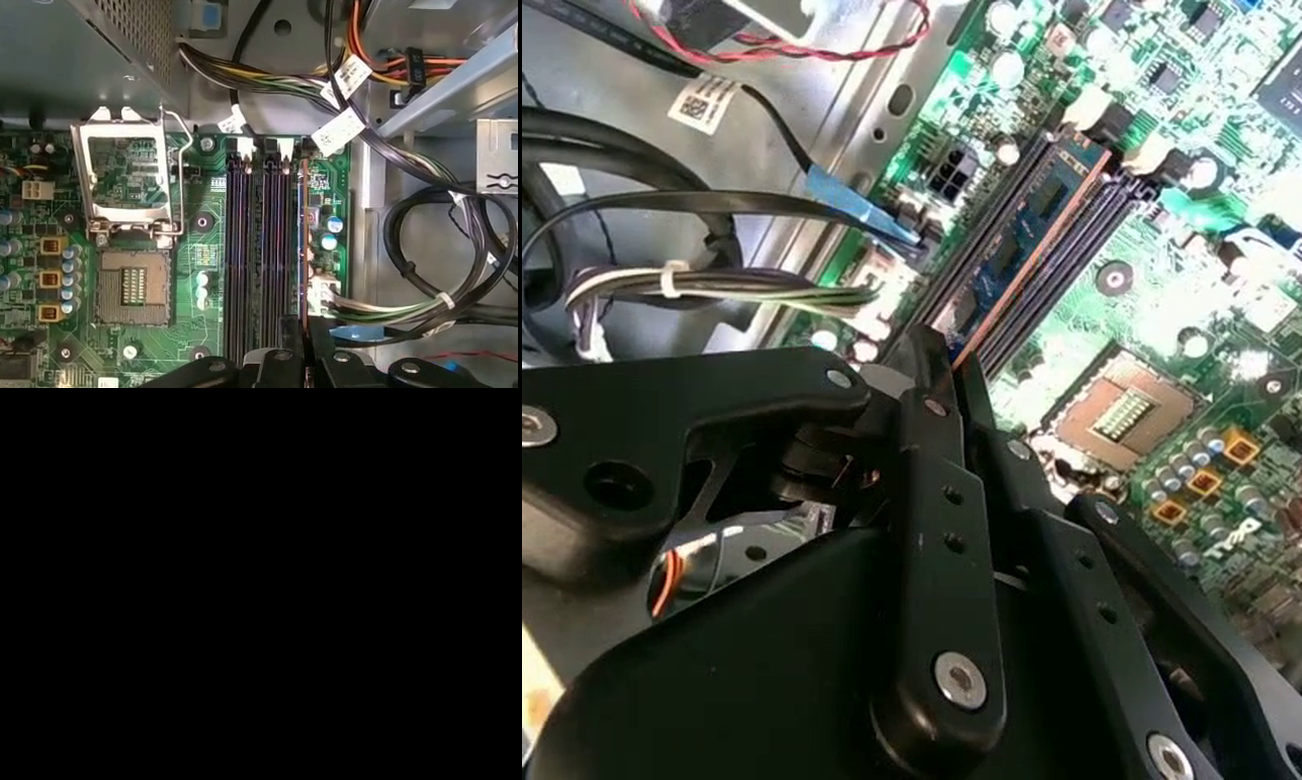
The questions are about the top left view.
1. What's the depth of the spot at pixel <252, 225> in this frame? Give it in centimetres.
about 21.6 centimetres
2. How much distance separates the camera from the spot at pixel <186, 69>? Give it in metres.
about 0.227 metres
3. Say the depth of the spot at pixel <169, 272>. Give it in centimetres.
about 22.0 centimetres
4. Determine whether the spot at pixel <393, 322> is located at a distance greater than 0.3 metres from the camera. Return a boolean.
false
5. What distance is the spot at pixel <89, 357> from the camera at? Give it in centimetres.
about 22.3 centimetres
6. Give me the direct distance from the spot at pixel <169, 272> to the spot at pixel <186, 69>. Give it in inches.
about 4.5 inches
